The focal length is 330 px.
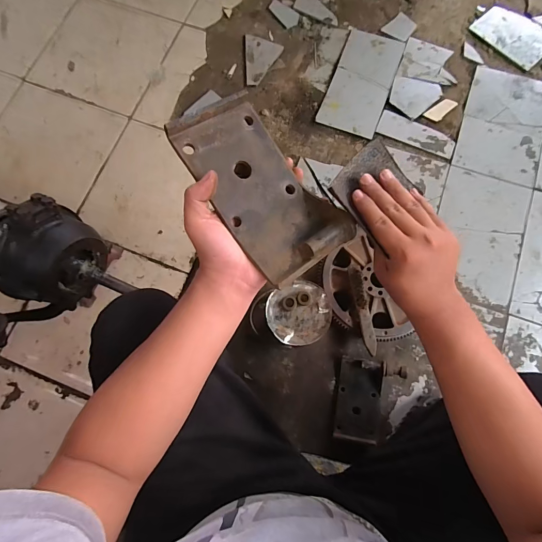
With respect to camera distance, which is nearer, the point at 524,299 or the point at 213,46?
the point at 524,299

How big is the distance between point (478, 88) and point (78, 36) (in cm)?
124.0

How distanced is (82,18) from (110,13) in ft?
0.277

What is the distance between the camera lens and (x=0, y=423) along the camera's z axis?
84.8 centimetres

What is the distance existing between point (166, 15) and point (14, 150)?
62.2 cm

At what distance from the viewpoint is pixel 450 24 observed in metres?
1.049

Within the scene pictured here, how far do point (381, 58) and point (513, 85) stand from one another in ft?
1.346

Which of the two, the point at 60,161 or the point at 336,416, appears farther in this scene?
the point at 60,161

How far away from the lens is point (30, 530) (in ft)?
0.739

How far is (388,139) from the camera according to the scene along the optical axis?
3.254 ft

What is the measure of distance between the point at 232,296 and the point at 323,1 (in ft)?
3.825

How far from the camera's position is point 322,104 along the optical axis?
3.327ft

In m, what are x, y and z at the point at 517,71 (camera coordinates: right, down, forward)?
(0.758, -0.612, 0.999)

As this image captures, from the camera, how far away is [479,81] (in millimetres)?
1004

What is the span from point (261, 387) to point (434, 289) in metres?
0.585

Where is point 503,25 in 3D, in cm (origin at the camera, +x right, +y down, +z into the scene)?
(73.5, -77.3, 103.2)

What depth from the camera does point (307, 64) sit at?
1.048m

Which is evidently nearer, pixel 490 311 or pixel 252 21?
pixel 490 311

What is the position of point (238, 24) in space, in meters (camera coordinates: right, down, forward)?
(-0.100, -0.782, 1.070)

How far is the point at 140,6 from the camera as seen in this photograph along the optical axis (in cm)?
106.3

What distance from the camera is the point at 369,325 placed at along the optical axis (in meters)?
0.809
